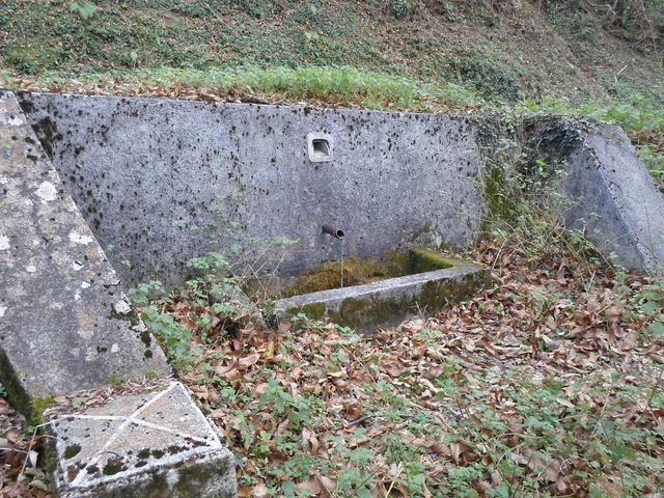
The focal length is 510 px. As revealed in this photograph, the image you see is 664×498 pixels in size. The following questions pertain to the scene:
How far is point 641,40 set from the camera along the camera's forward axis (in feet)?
56.6

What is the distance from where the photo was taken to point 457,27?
14.4 meters

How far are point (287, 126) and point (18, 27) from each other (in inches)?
310

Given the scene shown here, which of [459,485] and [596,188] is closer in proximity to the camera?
[459,485]

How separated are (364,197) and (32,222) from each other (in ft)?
10.4

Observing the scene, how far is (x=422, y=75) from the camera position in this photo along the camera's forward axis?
1253 centimetres

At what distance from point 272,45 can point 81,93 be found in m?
8.56

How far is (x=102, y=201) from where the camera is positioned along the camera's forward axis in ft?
12.5

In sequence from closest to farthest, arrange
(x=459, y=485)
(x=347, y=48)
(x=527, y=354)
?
1. (x=459, y=485)
2. (x=527, y=354)
3. (x=347, y=48)

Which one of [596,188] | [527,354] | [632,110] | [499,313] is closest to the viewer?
[527,354]

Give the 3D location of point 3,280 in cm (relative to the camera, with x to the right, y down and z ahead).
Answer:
(-162, 16, 250)

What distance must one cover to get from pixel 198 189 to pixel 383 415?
2.40m

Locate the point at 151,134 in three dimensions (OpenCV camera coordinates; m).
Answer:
(-1.42, -0.90, 3.98)

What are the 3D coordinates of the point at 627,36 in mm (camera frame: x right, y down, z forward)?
(10051, -7224, 17250)

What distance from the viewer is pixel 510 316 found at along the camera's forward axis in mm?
4551

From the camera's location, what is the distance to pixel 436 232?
5.76 metres

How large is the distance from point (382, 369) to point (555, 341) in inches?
58.8

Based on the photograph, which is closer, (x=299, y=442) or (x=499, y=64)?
(x=299, y=442)

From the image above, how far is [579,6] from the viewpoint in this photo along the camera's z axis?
17.3 metres

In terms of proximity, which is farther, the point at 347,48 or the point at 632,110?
the point at 347,48

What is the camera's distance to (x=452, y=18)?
47.7 feet

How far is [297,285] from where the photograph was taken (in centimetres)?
485

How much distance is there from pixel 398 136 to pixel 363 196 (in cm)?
77
